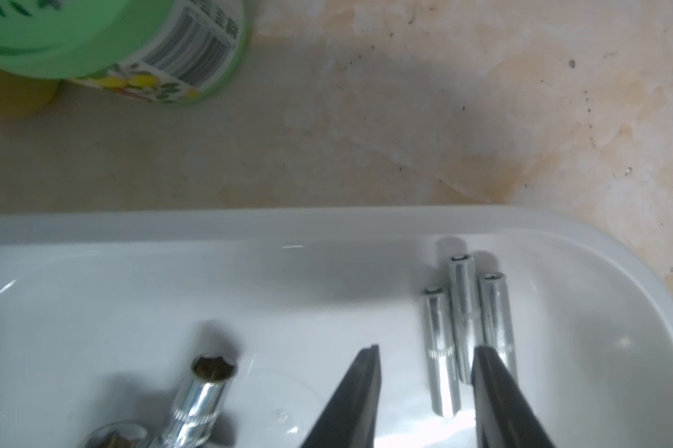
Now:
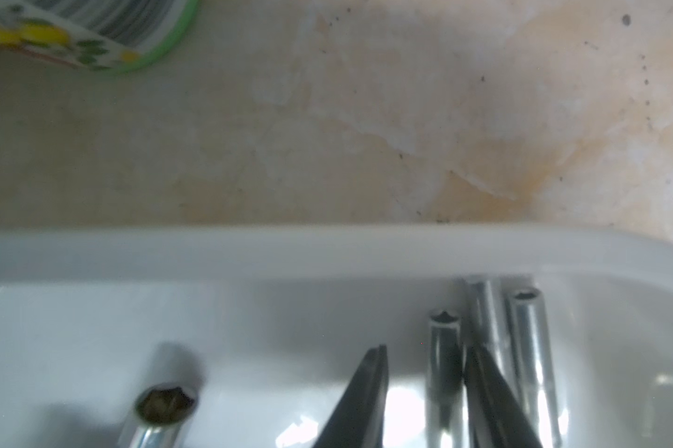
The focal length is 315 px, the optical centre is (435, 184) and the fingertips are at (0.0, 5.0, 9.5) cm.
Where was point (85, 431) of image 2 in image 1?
[138, 396]
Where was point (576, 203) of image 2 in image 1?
[538, 204]
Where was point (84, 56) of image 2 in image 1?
[161, 94]
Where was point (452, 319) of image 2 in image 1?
[438, 291]
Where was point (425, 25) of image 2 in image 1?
[418, 68]
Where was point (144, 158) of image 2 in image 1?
[196, 171]
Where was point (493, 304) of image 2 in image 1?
[468, 283]
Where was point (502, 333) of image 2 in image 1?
[474, 306]
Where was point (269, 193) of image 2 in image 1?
[296, 198]
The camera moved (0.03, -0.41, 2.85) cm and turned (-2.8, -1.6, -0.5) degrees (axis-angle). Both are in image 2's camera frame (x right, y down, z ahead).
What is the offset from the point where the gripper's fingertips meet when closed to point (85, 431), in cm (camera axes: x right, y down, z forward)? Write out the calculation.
Same point in image 1: (138, 396)
Lens distortion: small
Corrected for the turn = (138, 396) rotated by (2.8, 1.6, 0.5) degrees = (161, 367)
Parallax in x = 161 - 85 = 76 px
Pixels from centre = 161 - 435 = -274 px
Depth = (focal length * move right - pixels from centre * move ahead) / parallax = (315 * 0.03 - (-274) * 2.85) / 76 = (9.45 - (-780.9)) / 76 = 790.35 / 76 = 10.4 cm
Right of the camera: about -11.6 cm
Down from the camera: about 7.7 cm
Offset = (right, down, depth) - fingertips = (-11.6, 7.7, 10.4) - (0.0, 5.0, 9.5) = (-11.6, 2.7, 0.9) cm
Would the fingertips close on that exact spot? no
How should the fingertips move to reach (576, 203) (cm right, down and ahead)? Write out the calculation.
Same point in image 1: (538, 204)
Lens distortion: small
Corrected for the turn = (538, 204) rotated by (2.8, 1.6, 0.5) degrees = (548, 190)
Parallax in x = 548 - 576 = -28 px
Pixels from centre = 548 - 435 = 113 px
Depth = (focal length * move right - pixels from centre * move ahead) / parallax = (315 * 0.03 - 113 * 2.85) / (-28) = (9.45 - 322.05) / (-28) = -312.6 / (-28) = 11.2 cm
Right of the camera = (x - centre x) * depth / focal length = (576 - 435) * 11.2 / 315 = 5.0 cm
Down from the camera = (y - centre y) * depth / focal length = (203 - 184) * 11.2 / 315 = 0.7 cm
Offset = (right, down, depth) - fingertips = (5.0, 0.7, 11.2) - (0.0, 5.0, 9.5) = (5.0, -4.3, 1.7) cm
Would the fingertips close on that exact spot? no
